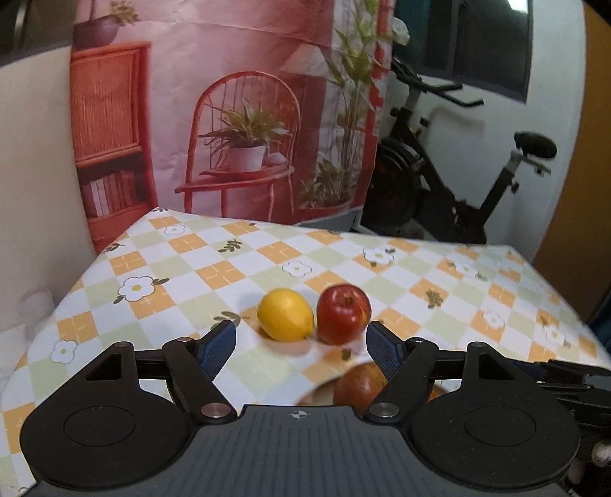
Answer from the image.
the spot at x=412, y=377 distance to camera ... 0.07 m.
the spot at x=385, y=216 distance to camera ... 1.48 m.
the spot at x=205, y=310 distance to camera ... 0.34 m.
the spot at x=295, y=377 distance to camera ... 0.27 m.
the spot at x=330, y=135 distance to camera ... 1.08 m.
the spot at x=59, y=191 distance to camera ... 0.70 m.
